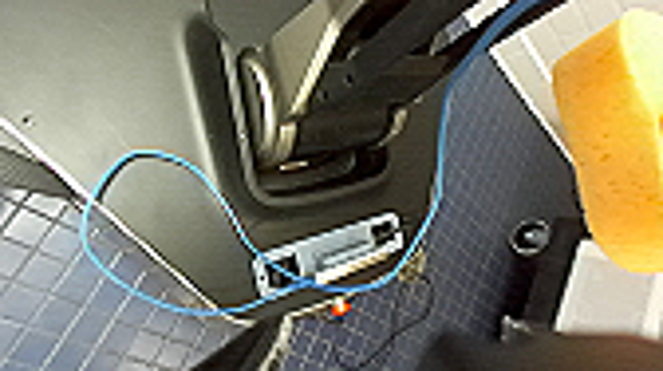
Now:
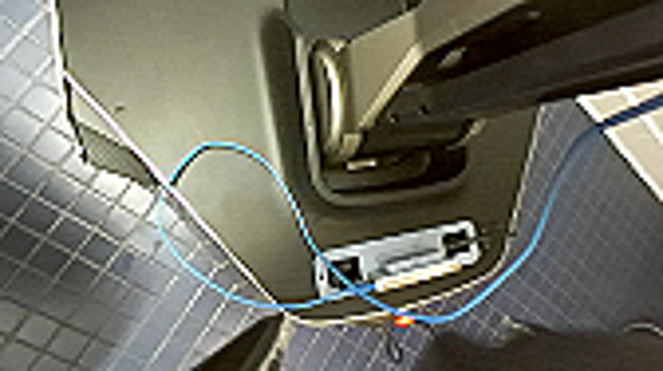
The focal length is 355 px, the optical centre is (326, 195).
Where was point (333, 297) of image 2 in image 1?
[273, 296]
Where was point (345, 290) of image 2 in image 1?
[285, 287]
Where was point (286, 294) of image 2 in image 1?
[227, 298]
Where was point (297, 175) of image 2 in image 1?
[231, 180]
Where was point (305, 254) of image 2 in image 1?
[245, 257]
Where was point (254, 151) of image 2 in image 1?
[184, 159]
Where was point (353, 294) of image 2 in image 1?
[293, 290]
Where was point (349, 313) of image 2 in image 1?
[291, 309]
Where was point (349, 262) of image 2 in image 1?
[286, 261]
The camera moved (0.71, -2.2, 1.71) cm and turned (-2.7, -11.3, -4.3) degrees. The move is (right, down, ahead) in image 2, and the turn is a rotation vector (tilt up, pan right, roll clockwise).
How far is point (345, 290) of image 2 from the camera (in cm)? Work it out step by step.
Match in image 1: (285, 287)
Lens distortion: small
With the camera's turn undone = (285, 287) rotated by (2.7, 11.3, 4.3) degrees = (349, 268)
Shift in y = 268 - 290 = -22 px
Pixels from centre = 268 - 195 = 73 px
Depth = (focal length · move down - pixels from centre · move ahead) / shift = (355 · (-2.2) - 73 · 1.71) / (-22) = (-781 - 124.83) / (-22) = -905.83 / (-22) = 41.2 cm
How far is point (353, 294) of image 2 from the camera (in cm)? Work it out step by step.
Match in image 1: (293, 290)
Lens distortion: small
With the camera's turn undone = (293, 290) rotated by (2.7, 11.3, 4.3) degrees = (357, 272)
Shift in y = 272 - 294 = -22 px
Pixels from centre = 272 - 195 = 77 px
Depth = (focal length · move down - pixels from centre · move ahead) / shift = (355 · (-2.2) - 77 · 1.71) / (-22) = (-781 - 131.67) / (-22) = -912.67 / (-22) = 41.5 cm
